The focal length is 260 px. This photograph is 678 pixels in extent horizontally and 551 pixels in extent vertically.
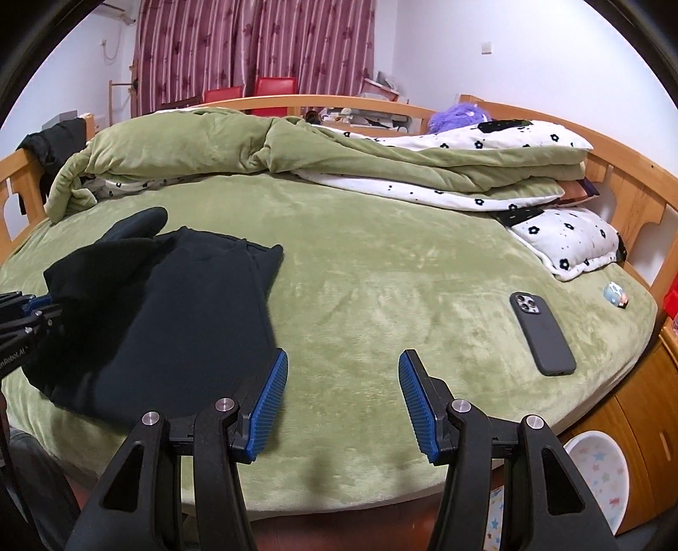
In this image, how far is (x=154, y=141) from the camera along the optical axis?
53.6 cm

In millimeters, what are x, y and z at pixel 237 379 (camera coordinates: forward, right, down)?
(198, -90, 76)

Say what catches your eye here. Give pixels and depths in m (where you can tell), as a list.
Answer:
- dark phone [543, 335]: 0.271 m
- tiny figurine [617, 295]
- bed [382, 271]: 0.352 m
- white flowered pillow [568, 242]
- green quilt [220, 144]: 0.626 m

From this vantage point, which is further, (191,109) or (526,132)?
(191,109)

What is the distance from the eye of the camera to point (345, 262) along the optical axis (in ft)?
1.190

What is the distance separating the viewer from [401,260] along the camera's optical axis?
0.378 metres

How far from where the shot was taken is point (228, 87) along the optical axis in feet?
5.246

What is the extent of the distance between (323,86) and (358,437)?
2638 millimetres

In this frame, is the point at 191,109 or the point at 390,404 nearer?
the point at 390,404

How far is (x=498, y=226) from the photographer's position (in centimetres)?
55.0

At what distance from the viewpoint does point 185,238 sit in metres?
0.375

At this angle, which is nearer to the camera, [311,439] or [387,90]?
[311,439]

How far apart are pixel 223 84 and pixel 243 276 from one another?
2.435 metres

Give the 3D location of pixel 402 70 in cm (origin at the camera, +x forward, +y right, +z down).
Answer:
(167.3, 51.7, -193.1)

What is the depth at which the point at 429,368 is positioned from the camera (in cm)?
23.6

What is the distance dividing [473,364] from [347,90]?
8.565ft

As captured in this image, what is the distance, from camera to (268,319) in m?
0.249

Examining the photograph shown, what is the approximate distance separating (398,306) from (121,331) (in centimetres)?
32.9
